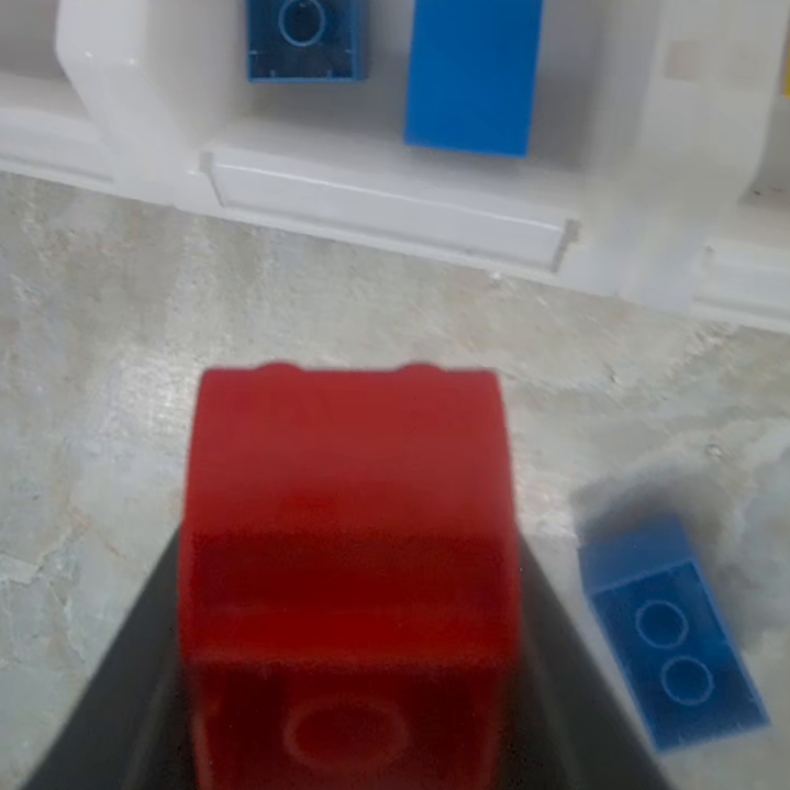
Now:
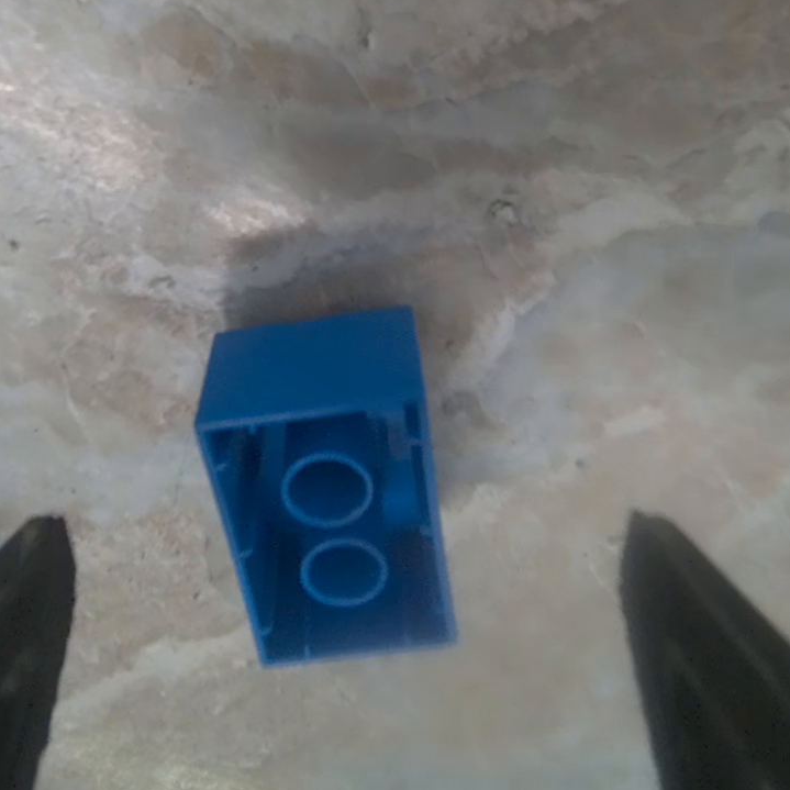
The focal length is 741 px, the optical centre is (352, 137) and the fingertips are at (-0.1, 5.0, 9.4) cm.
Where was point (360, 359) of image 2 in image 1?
[659, 548]
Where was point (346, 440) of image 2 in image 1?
[664, 590]
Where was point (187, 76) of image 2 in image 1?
[532, 414]
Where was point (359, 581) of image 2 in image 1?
[697, 686]
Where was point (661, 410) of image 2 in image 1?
out of view
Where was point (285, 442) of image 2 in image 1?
[631, 595]
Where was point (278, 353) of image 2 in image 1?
[614, 551]
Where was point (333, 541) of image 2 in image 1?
[674, 658]
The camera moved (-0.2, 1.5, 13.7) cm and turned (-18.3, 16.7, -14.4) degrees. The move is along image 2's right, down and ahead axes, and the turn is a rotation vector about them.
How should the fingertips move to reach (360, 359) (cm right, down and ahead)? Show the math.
Match in image 1: (659, 548)
Lens distortion: small, but non-square pixels can throw off triangulation
Depth by eye ~ 10.7 cm
Right of the camera ~ 0.1 cm
Down from the camera ~ 3.0 cm
Offset = (right, down, depth) - fingertips = (0.1, 3.0, 10.7) - (-0.1, 5.0, 9.4) = (0.2, -2.0, 1.3) cm
Between the fingers? no
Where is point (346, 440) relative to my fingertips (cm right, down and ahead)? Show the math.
Match in image 1: (664, 590)
Lens distortion: small, but non-square pixels can throw off triangulation
Depth by eye ~ 10.4 cm
Right of the camera ~ -0.1 cm
Down from the camera ~ 4.0 cm
Offset = (right, down, depth) - fingertips = (-0.1, 4.0, 10.4) - (-0.1, 5.0, 9.4) = (0.0, -1.0, 1.0) cm
Between the fingers? maybe
